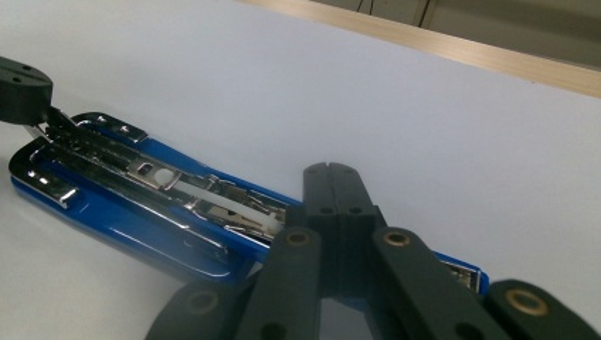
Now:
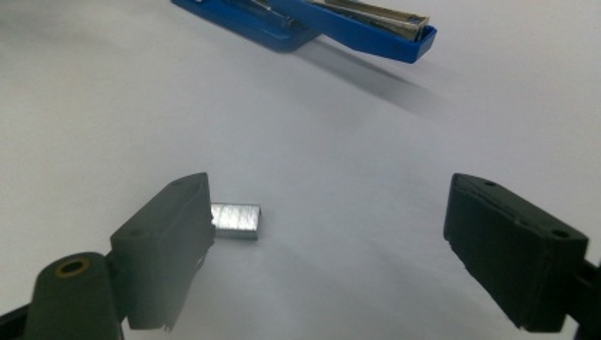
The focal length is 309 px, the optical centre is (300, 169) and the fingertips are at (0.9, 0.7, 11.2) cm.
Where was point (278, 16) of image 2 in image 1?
[205, 240]
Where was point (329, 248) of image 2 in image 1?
out of view
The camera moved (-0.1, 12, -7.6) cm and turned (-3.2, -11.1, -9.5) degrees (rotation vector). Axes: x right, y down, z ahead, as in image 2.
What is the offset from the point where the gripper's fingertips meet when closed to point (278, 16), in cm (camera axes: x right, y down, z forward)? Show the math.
Same point in image 1: (205, 240)
Lens distortion: small
Without the rotation = (205, 240) rotated by (3.2, 11.1, 9.5) degrees = (260, 209)
Parallax in y = 209 − 16 = 193 px
Pixels from centre = 209 − 169 = 40 px
Depth = (focal length × move down − pixels from centre × move ahead) ÷ parallax = (309 × 12 − 40 × (-7.6)) ÷ 193 = (3708 − (-304)) ÷ 193 = 4012 ÷ 193 = 20.8 cm
Right of the camera = (x − centre x) × depth ÷ focal length = (278 − 300) × 20.8 ÷ 309 = -1.5 cm
Down from the camera = (y − centre y) × depth ÷ focal length = (16 − 169) × 20.8 ÷ 309 = -10.3 cm
From the fingertips = (right, down, depth) − fingertips = (-1.5, -10.3, 20.8) − (0.9, 0.7, 11.2) = (-2.4, -11.0, 9.6) cm
Between the fingers? no
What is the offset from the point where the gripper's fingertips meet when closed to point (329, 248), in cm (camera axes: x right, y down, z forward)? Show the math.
Same point in image 1: out of view, so can't triangulate
Estimated depth ≈ 12.7 cm
Right of the camera = (x − centre x) × depth ÷ focal length = (329 − 300) × 12.7 ÷ 309 = 1.2 cm
Down from the camera = (y − centre y) × depth ÷ focal length = (248 − 169) × 12.7 ÷ 309 = 3.2 cm
From the fingertips = (right, down, depth) − fingertips = (1.2, 3.2, 12.7) − (0.9, 0.7, 11.2) = (0.3, 2.5, 1.5) cm
Between the fingers? no
